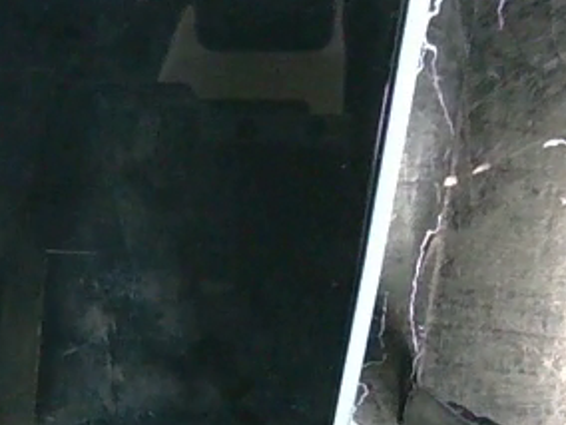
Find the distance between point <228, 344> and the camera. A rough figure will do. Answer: ~13 centimeters
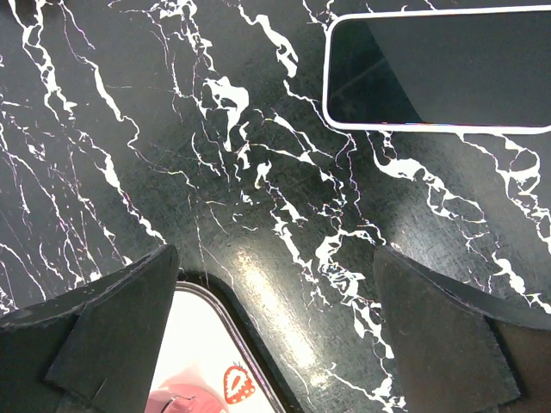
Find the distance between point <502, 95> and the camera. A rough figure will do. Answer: ~22 centimeters
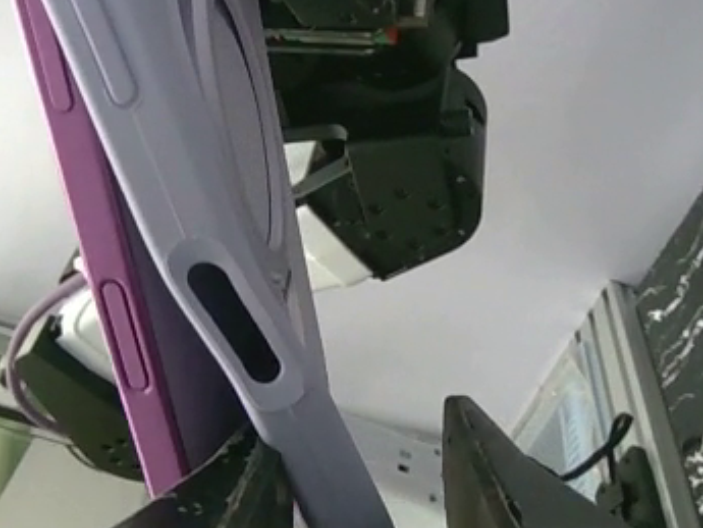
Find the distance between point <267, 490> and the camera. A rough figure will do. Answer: ~10 centimeters
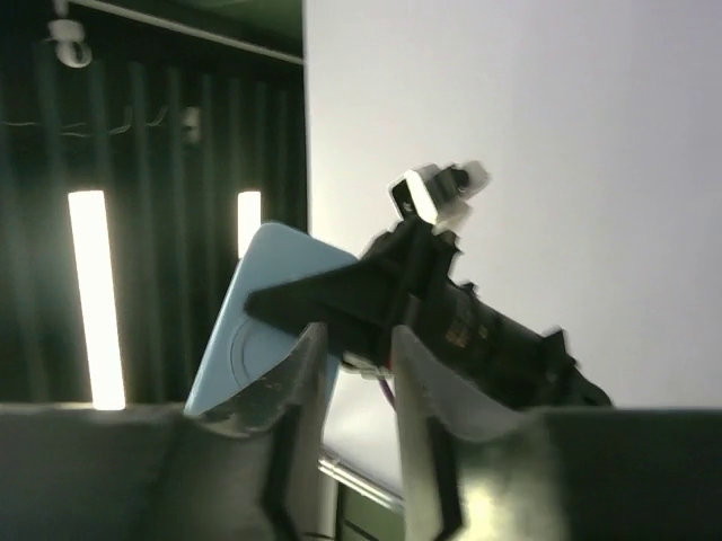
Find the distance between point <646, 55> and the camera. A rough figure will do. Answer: ~53 centimeters
